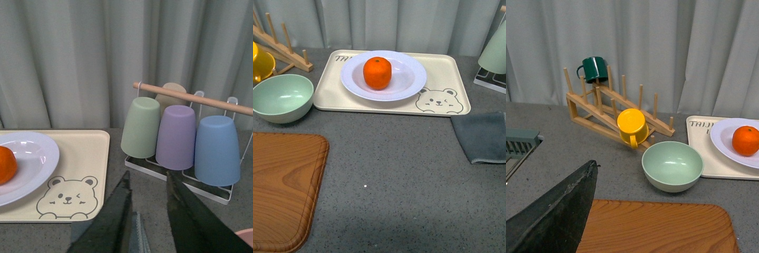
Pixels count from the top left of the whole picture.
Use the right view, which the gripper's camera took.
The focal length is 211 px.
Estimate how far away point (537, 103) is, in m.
0.765
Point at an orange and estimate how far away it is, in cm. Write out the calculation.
Location: (747, 141)
Endpoints: (743, 155), (750, 126)
Size in the image = √((750 − 743)² + (155 − 126)²) = 30 px
Real size ≈ 7.9 cm
Distance = focal length × real size / size in the image = 211 × 7.9 / 30 = 55.6 cm
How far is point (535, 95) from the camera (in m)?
0.747
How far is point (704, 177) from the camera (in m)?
0.503
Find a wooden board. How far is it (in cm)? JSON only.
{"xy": [653, 227], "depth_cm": 37.6}
